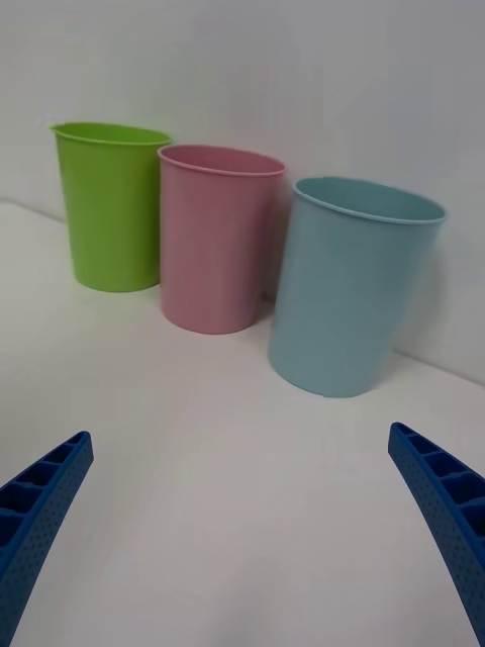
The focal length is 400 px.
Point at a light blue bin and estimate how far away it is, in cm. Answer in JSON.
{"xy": [348, 268], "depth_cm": 39.0}
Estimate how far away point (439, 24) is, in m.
0.406
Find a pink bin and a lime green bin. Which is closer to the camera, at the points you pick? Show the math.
Pink bin: at (214, 216), depth ≈ 46.5 cm
Lime green bin: at (111, 189), depth ≈ 53.4 cm
Compare the depths: 46.5 < 53.4
Closer: pink bin
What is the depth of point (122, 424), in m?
0.404
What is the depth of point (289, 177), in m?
0.552
